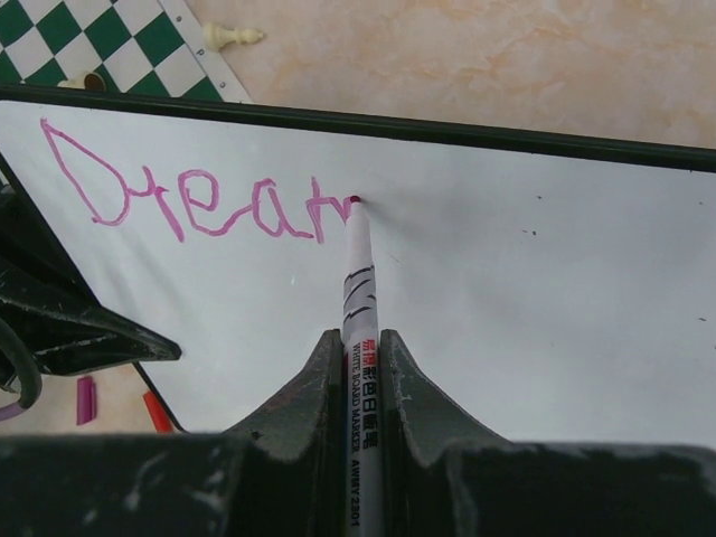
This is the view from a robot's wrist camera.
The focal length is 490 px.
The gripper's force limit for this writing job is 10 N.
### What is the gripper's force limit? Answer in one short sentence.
The gripper's force limit is 10 N.

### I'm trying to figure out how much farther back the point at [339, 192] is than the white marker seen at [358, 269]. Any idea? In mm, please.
25

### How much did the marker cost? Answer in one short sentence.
I can't tell the marker's price from the photo.

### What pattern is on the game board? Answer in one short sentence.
It has a checkered pattern of green and white squares.

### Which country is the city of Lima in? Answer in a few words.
Lima is in Peru.

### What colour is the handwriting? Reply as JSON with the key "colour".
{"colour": "pink"}

